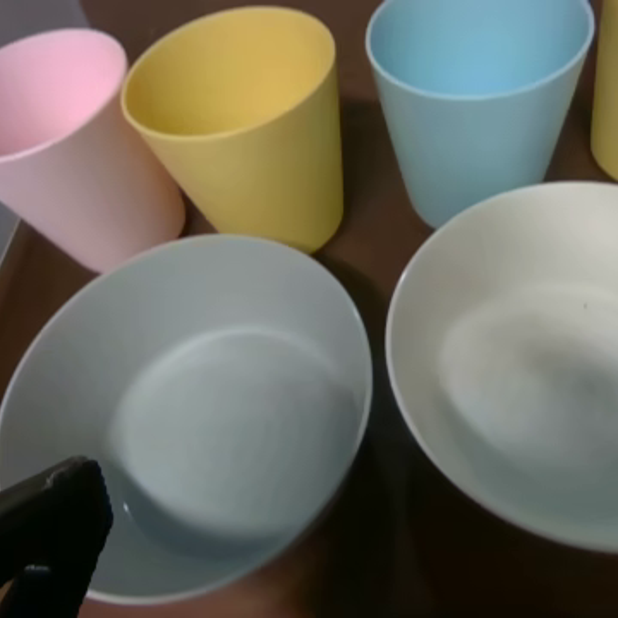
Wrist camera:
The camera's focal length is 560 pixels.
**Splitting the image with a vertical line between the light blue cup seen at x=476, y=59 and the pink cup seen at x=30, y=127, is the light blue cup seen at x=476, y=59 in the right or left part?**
right

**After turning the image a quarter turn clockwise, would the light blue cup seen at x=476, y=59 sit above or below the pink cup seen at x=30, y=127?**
below

